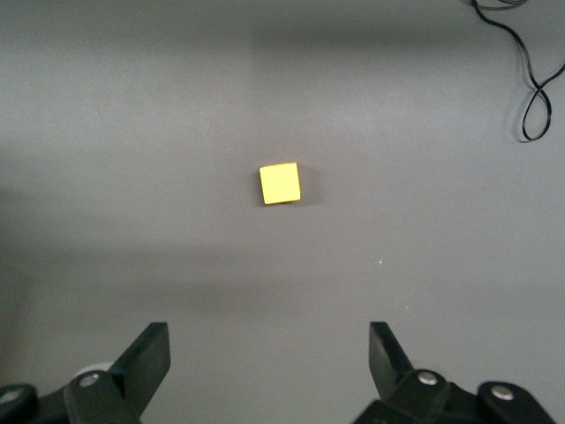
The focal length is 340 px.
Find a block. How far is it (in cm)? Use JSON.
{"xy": [279, 178], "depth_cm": 46.2}
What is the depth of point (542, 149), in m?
0.487
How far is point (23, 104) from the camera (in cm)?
50.1
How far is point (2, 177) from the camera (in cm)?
52.1
